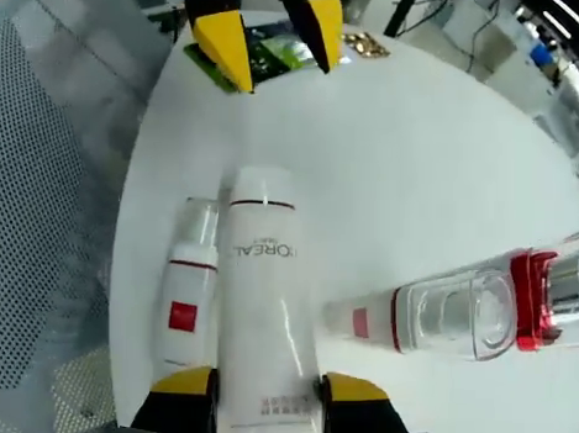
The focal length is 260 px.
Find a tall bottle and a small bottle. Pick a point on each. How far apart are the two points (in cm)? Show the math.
Tall bottle: at (270, 410), depth ≈ 9.5 cm
Small bottle: at (182, 338), depth ≈ 13.0 cm
Difference across the image ≈ 5.2 cm
Depth difference = 13.0 - 9.5 = 3.5 cm
Distance = sqrt(difference across the image^2 + depth difference^2) = sqrt(5.2^2 + 3.5^2) = 6.3 cm
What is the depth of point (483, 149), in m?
0.253
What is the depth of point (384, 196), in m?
0.202
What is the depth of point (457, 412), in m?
0.168
